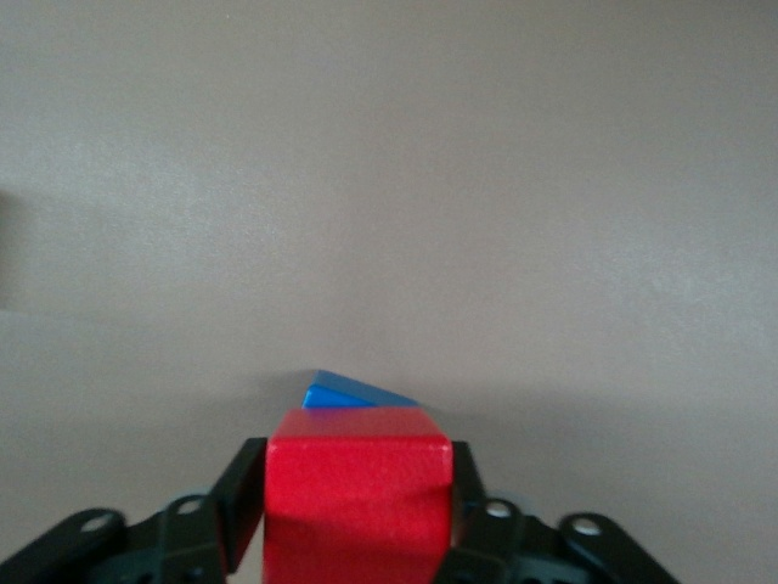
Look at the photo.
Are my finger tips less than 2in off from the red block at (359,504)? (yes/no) yes
